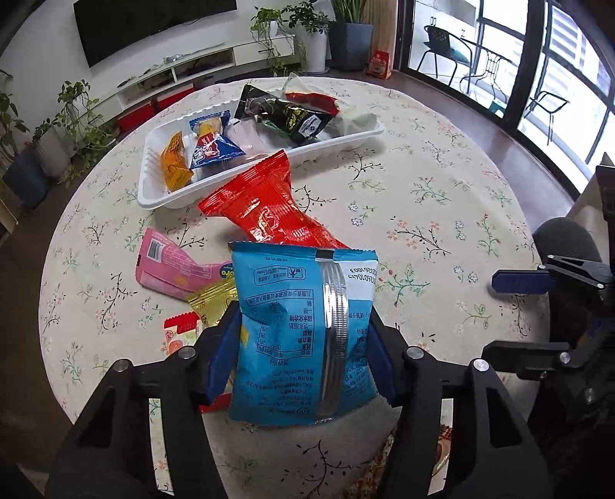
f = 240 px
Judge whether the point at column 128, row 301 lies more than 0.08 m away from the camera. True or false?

True

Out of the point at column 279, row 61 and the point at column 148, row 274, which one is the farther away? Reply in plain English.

Measured from the camera, the farther of the point at column 279, row 61 and the point at column 148, row 274 is the point at column 279, row 61.

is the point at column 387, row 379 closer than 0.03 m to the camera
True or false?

False

